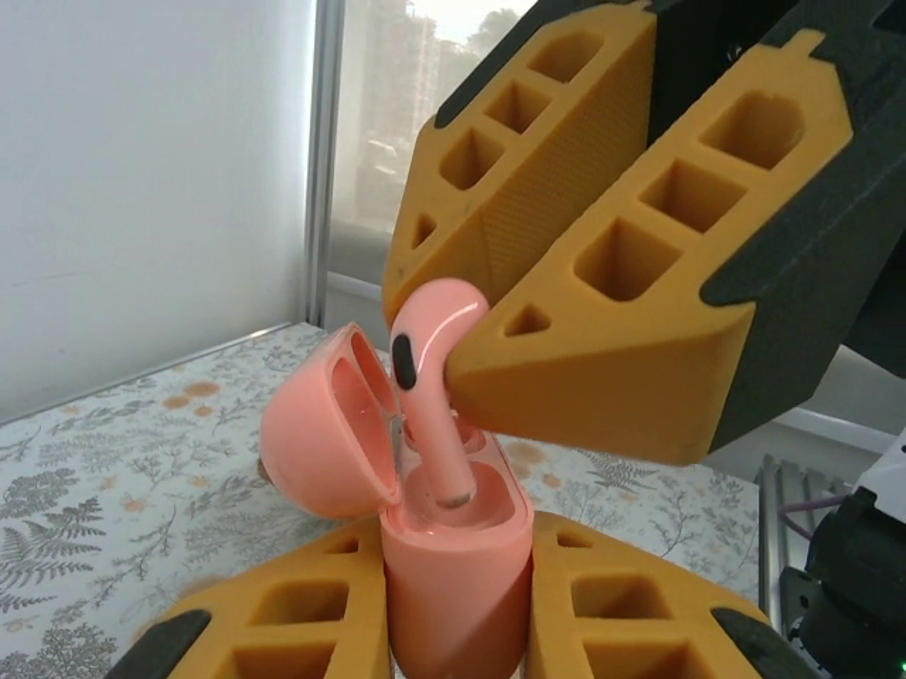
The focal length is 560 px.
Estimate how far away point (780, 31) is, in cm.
7.3
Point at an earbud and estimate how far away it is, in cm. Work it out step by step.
Position in the image: (445, 307)
Opposite edges: (428, 484), (442, 280)
Size in pixels = sqrt((442 - 428)^2 + (484 - 280)^2) = 204 px
True size ≈ 2.9 cm
Distance = focal length * true size / size in pixels = 560 * 2.9 / 204 = 8.0 cm
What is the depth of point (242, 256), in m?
0.854
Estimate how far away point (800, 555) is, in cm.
54.0
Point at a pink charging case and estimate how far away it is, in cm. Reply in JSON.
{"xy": [457, 558], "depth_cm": 6.8}
